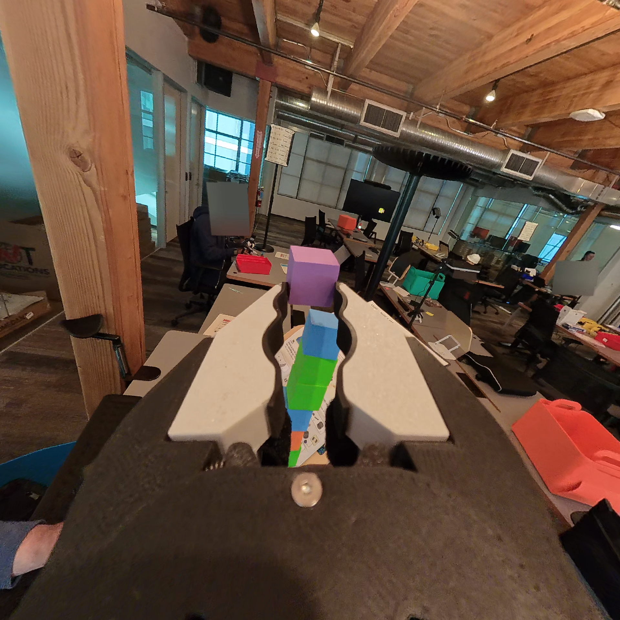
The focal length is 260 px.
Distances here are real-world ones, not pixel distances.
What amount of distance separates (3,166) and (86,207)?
1910 millimetres

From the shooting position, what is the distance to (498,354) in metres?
2.423

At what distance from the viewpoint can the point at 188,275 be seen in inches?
101.01

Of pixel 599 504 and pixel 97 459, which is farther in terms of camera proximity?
pixel 599 504

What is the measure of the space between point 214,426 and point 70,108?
948mm

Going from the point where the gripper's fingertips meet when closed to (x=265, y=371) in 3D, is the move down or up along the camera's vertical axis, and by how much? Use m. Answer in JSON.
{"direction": "down", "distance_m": 0.034}

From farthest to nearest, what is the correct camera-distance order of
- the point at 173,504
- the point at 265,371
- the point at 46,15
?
the point at 46,15 → the point at 265,371 → the point at 173,504

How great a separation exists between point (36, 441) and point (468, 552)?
2337mm

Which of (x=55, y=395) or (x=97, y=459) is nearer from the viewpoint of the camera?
(x=97, y=459)

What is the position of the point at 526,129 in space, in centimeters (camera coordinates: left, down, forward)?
(-381.9, -318.6, 459.5)

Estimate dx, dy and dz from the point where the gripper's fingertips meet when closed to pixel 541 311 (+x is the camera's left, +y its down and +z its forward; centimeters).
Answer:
(-319.6, 3.9, 344.6)

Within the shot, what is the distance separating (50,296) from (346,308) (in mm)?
3616

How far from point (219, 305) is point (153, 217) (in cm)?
330.5

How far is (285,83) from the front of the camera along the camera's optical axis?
432.2 cm

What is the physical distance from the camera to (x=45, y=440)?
5.104ft

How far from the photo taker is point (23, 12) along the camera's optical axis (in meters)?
0.550

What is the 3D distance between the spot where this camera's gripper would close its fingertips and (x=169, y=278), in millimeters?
4057

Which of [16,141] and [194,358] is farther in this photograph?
[16,141]

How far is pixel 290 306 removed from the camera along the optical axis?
217.3 centimetres

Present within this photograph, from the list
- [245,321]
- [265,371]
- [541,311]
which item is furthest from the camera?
[541,311]

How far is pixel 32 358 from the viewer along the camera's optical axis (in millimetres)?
2015

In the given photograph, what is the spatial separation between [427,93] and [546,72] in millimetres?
1441

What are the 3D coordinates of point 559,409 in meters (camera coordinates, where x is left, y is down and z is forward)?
(-1.413, 0.565, 1.471)

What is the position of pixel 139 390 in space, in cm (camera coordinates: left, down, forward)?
(51.3, 24.3, 78.1)

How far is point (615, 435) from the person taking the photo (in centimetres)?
302.3

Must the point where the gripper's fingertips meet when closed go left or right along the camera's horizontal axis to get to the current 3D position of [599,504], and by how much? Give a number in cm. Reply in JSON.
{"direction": "right", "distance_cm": 95.2}

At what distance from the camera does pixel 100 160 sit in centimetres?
69.0
